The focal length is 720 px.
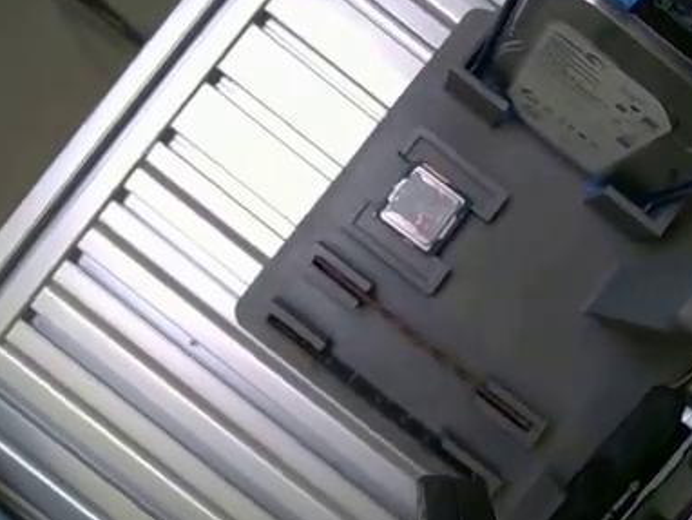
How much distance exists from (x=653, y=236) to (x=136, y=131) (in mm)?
273

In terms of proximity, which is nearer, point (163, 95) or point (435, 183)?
point (435, 183)

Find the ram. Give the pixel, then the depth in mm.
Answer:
(428, 343), 365 mm

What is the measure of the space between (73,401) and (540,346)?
0.246 m

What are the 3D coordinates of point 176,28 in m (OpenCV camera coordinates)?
(-0.087, -0.120, 0.380)

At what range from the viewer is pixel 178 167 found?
1.253ft

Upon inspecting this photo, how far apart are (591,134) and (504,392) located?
132 mm

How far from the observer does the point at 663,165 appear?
11.21 inches

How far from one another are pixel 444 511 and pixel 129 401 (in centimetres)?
27.8

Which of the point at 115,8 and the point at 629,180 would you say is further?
the point at 115,8

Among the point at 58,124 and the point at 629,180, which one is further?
the point at 58,124

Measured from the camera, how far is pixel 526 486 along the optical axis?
36.2 cm

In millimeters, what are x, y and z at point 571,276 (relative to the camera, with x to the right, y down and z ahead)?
(116, 8, 361)

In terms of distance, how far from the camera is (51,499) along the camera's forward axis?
0.384m

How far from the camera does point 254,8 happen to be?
380 mm

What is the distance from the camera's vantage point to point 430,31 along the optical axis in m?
0.373

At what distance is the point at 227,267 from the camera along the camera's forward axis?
1.245ft

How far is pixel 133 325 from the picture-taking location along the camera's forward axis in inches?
15.10
